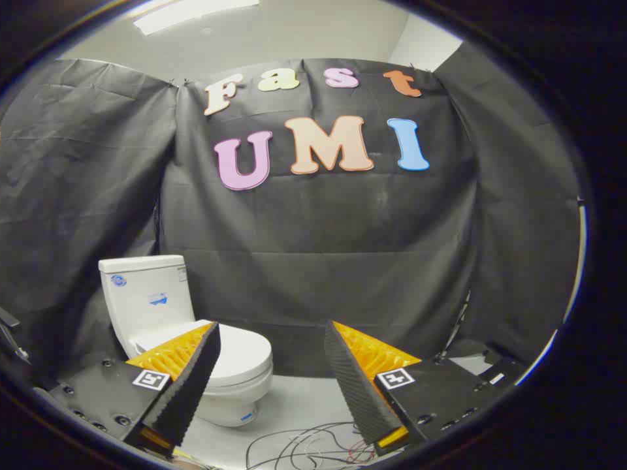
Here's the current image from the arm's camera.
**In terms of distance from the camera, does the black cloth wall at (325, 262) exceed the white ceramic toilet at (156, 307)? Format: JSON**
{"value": true}

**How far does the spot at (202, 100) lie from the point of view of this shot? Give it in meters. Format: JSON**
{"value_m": 0.861}

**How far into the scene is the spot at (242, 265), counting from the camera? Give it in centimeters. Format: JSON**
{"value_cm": 89.0}

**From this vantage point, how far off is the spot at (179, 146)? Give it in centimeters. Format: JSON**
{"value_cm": 88.8}

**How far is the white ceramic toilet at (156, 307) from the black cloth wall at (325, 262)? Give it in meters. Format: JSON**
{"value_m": 0.685}

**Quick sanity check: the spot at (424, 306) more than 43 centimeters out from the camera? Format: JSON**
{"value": true}

